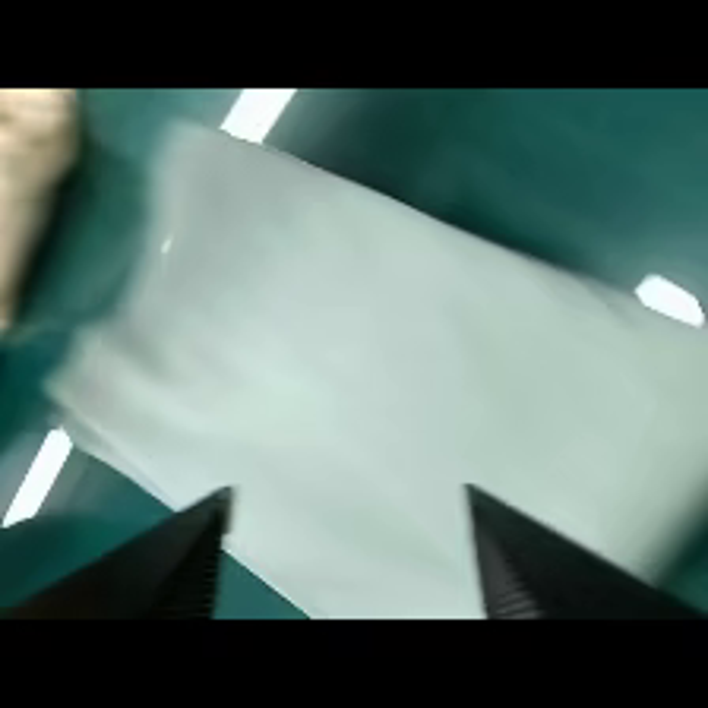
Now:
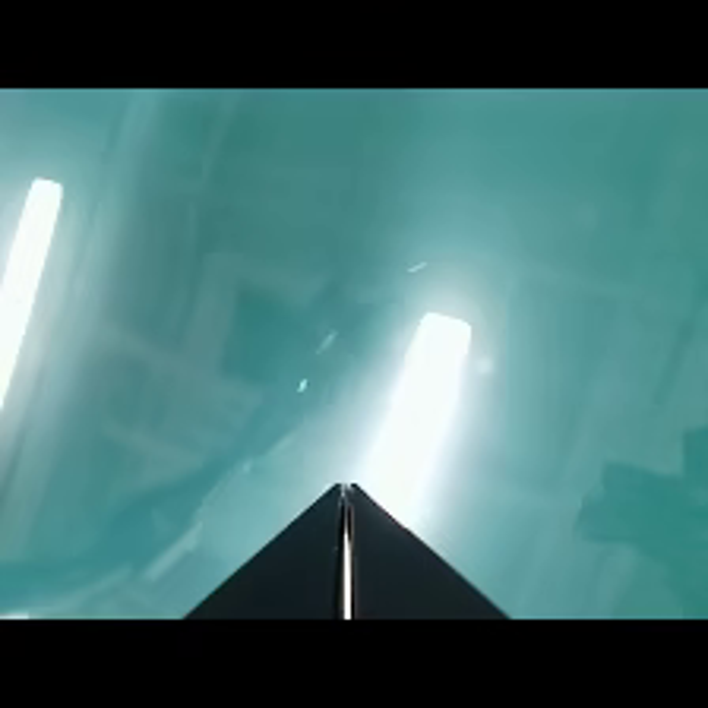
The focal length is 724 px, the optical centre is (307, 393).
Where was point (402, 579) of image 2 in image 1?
on the gripper
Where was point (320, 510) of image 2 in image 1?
on the gripper
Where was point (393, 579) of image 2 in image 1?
on the gripper
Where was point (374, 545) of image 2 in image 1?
on the gripper
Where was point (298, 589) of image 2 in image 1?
on the gripper
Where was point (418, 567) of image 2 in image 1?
on the gripper
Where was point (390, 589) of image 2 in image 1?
on the gripper
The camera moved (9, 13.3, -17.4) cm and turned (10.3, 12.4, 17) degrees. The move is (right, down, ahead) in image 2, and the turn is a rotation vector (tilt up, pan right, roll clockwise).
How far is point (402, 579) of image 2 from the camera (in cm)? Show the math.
Same point in image 1: it moves with the camera, so can't triangulate
Estimated depth ≈ 11.6 cm
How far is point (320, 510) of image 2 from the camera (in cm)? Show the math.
Same point in image 1: it moves with the camera, so can't triangulate
Estimated depth ≈ 15.0 cm
